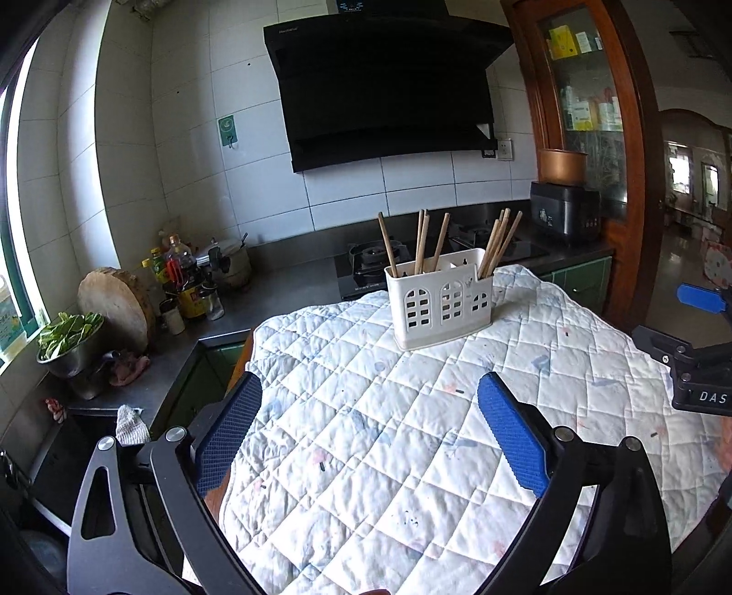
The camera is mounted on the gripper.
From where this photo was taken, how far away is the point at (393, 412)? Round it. Somewhere near 38 cm.
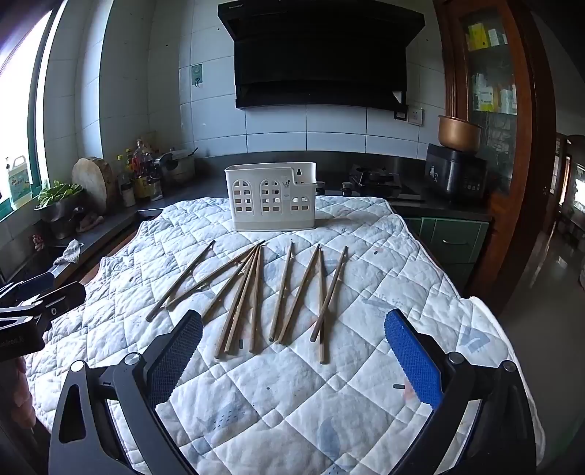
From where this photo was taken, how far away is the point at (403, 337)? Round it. Somewhere near 9 cm.
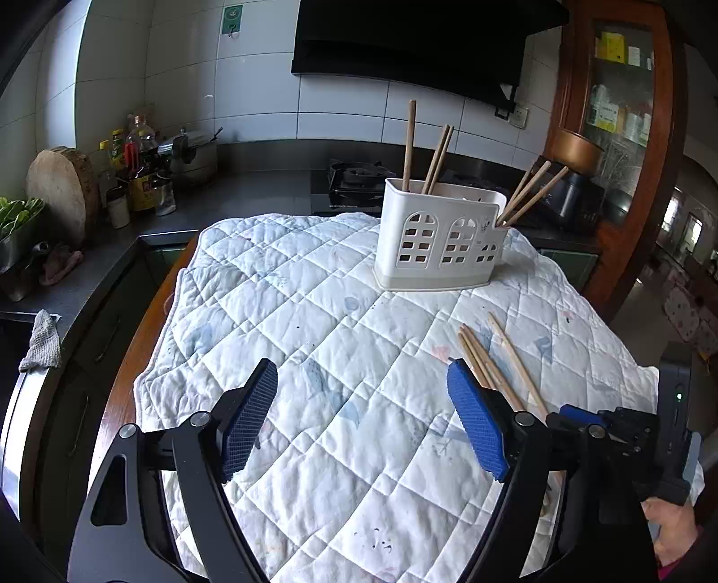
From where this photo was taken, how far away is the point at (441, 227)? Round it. Somewhere near 34 cm.
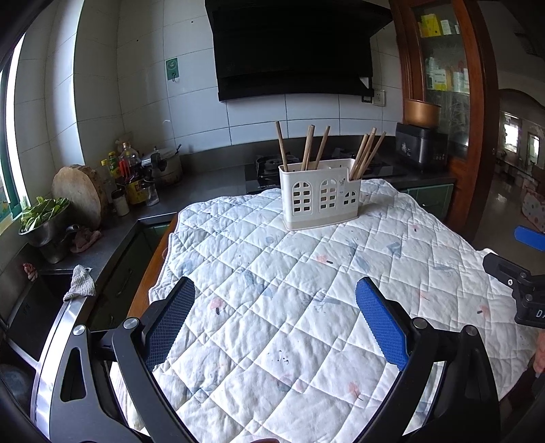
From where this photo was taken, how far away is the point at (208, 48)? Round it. Somewhere near 84 cm.
